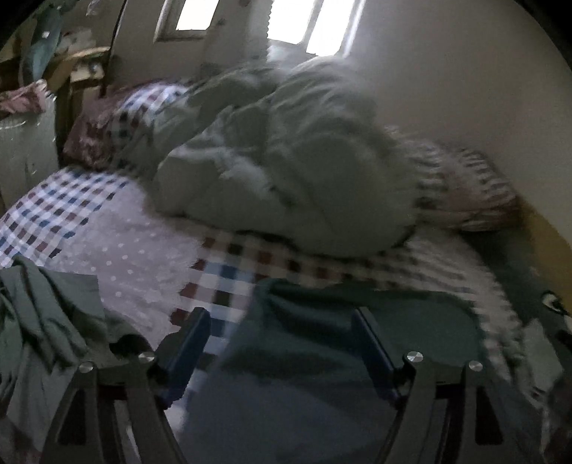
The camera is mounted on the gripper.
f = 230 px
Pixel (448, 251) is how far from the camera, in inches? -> It's 23.0 inches away.
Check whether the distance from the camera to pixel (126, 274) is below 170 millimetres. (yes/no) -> No.
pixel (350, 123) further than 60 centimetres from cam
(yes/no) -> No.
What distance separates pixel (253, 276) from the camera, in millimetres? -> It's about 316 millimetres away.
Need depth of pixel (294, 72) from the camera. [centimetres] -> Roughly 38.7 centimetres.
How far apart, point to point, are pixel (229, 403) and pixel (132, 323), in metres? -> Just about 0.144 metres.
